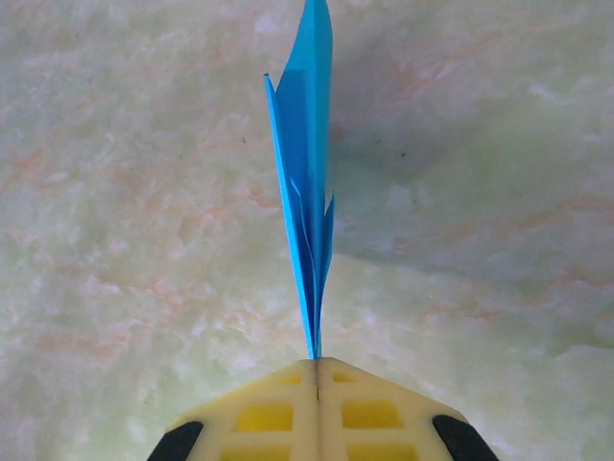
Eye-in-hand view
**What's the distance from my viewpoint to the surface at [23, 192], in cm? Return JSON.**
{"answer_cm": 33.2}

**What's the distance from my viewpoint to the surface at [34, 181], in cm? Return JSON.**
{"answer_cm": 33.0}

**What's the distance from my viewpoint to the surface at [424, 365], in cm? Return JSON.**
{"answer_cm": 18.5}

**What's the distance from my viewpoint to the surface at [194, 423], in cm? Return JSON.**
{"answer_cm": 6.4}

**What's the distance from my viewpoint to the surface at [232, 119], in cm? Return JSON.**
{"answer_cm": 26.0}

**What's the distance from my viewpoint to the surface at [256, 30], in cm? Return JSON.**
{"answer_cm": 26.8}

